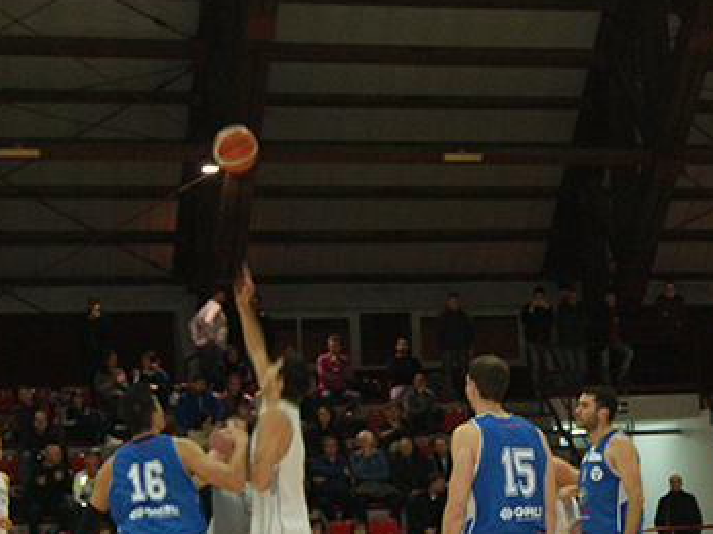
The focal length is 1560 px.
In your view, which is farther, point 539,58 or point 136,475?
point 539,58

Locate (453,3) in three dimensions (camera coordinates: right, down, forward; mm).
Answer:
(1415, -3855, 22582)

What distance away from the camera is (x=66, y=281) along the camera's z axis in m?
25.7

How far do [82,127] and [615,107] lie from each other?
808 cm

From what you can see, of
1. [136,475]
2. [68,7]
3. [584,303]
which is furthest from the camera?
[584,303]

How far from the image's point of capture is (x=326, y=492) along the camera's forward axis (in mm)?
19031

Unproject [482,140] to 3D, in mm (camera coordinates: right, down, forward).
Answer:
(2027, -2047, 24971)

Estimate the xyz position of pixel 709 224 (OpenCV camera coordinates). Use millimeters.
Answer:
(6088, -738, 26425)

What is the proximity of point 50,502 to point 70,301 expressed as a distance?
786cm

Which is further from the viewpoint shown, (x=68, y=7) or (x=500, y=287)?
(x=500, y=287)

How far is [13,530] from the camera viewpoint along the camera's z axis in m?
19.0

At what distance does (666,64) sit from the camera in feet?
72.0

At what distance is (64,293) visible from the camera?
25.8 meters

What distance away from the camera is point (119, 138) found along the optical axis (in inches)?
929

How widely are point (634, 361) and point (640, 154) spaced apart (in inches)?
186

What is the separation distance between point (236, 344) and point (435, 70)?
5.24 metres

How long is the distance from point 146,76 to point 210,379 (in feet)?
14.8

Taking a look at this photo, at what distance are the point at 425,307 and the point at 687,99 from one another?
6846mm

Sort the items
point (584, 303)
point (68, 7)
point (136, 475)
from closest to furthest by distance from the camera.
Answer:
point (136, 475) → point (68, 7) → point (584, 303)

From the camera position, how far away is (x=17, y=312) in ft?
84.1

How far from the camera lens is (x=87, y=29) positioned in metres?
22.4

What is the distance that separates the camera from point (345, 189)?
82.1 ft

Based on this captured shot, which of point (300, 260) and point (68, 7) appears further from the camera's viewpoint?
point (300, 260)
